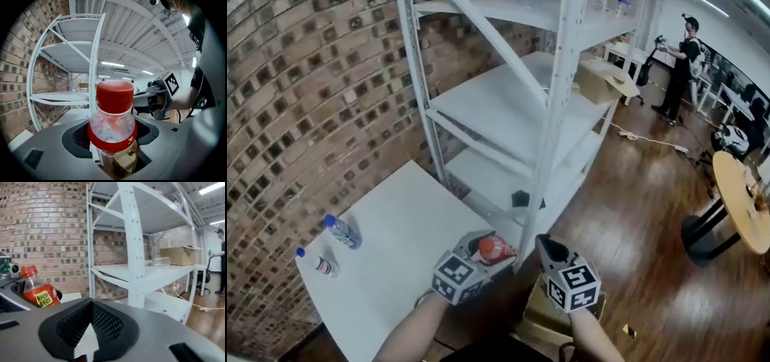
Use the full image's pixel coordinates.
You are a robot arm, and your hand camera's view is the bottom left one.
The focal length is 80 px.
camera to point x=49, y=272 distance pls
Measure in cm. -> approximately 64.5 centimetres
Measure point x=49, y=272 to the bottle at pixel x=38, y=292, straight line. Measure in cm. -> approximately 73.0 centimetres
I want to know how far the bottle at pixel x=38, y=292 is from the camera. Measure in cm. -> approximately 9.7 centimetres
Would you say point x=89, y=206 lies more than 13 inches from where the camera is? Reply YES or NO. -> YES
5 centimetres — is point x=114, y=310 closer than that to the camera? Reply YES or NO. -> NO
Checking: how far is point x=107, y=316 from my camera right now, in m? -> approximately 0.077 metres
